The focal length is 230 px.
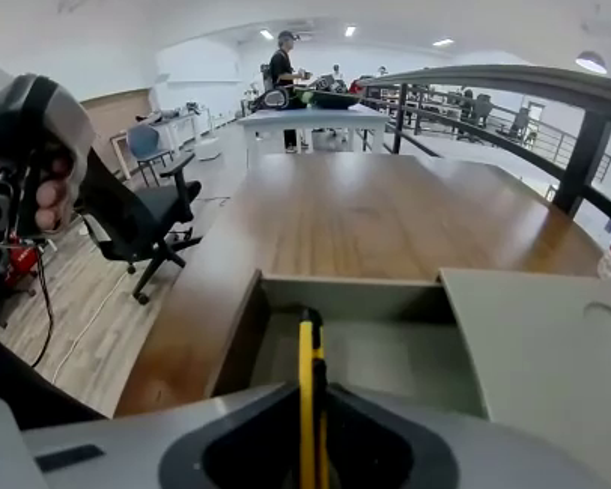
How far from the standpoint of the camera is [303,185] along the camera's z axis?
348 millimetres

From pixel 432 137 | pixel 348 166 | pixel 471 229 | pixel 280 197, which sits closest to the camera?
pixel 471 229

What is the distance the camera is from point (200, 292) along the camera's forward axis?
18.0cm

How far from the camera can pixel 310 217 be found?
267 millimetres

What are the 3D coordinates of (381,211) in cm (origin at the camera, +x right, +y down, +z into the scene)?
(9.3, -4.2, 27.1)

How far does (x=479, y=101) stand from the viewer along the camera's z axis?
12.113 ft

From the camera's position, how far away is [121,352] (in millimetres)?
920

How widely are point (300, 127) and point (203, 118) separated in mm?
5916

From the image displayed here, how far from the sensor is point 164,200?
111.7 cm

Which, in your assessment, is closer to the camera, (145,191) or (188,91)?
(145,191)

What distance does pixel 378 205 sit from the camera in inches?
11.20

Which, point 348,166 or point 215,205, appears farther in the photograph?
point 215,205

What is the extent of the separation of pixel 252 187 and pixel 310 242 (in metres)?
0.184

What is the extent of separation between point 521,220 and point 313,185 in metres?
0.316

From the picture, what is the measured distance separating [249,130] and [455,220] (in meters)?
1.233

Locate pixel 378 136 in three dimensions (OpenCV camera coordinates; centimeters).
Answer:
(39.9, -61.8, 120.0)

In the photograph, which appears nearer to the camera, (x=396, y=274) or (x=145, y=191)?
(x=396, y=274)

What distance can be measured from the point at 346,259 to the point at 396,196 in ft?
0.518

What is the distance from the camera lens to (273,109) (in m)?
1.540

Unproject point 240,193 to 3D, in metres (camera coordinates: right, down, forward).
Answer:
(-0.100, -0.079, 0.345)

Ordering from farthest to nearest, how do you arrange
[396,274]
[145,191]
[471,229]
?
[145,191], [471,229], [396,274]

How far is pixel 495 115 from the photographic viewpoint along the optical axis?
12.443 feet

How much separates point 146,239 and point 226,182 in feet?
6.847
